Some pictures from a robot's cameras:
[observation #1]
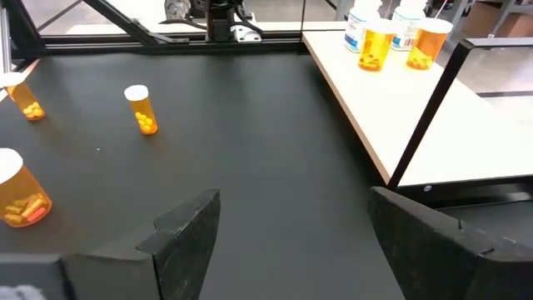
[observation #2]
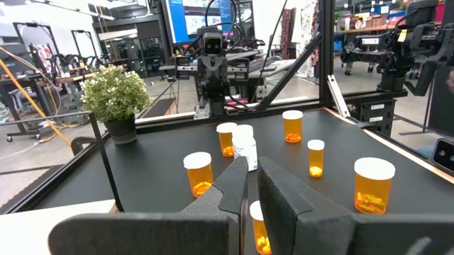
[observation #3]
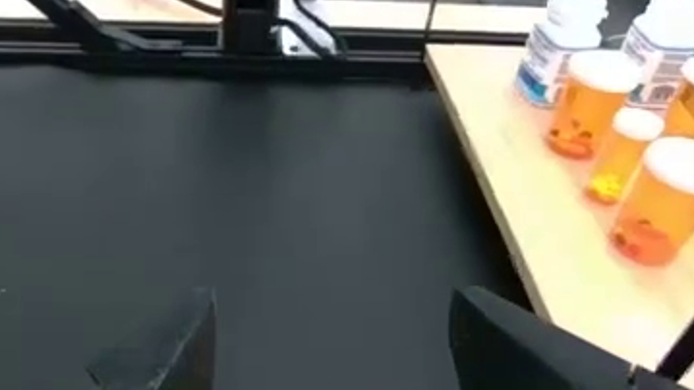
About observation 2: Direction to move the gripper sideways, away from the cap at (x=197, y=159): right.
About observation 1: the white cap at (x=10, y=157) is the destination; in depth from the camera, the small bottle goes closer
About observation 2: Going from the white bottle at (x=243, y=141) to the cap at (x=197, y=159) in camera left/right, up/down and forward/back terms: 80 mm to the left, 28 mm down and 48 mm back.
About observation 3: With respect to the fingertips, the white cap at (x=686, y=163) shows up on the right side of the frame.
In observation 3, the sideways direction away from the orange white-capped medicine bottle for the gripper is left.
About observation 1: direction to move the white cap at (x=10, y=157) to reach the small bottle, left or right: right
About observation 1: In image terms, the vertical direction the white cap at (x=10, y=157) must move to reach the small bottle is up.
